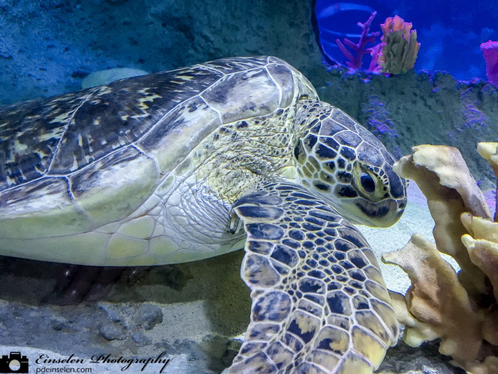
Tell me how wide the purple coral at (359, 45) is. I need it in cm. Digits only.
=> 11.3
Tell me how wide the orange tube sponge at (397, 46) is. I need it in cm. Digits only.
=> 11.6
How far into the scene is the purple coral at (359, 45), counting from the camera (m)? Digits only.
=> 1.358
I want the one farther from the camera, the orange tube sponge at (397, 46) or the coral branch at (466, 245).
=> orange tube sponge
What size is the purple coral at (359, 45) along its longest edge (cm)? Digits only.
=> 19.5
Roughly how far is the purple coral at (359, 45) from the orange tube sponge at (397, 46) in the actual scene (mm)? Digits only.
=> 145
